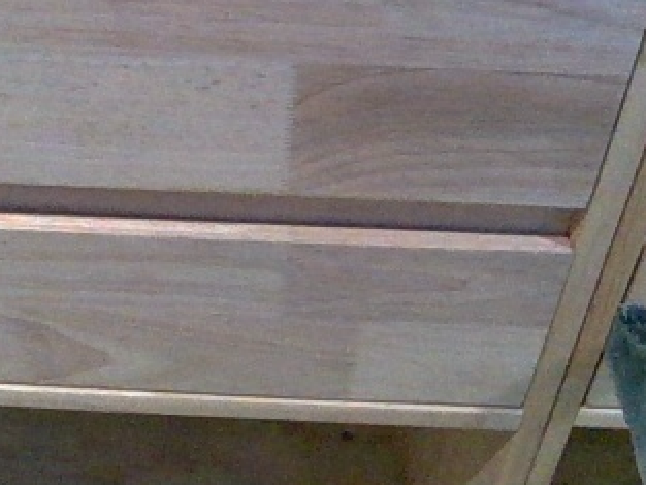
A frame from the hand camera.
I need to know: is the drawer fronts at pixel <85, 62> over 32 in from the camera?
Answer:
no
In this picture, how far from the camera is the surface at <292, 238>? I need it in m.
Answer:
approximately 0.472 m
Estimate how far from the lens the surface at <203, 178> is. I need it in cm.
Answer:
approximately 44.3 cm
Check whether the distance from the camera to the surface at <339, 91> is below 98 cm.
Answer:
yes
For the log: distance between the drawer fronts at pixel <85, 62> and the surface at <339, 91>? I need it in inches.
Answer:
approximately 5.0 in
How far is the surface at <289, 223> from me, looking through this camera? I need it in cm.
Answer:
approximately 47.5 cm
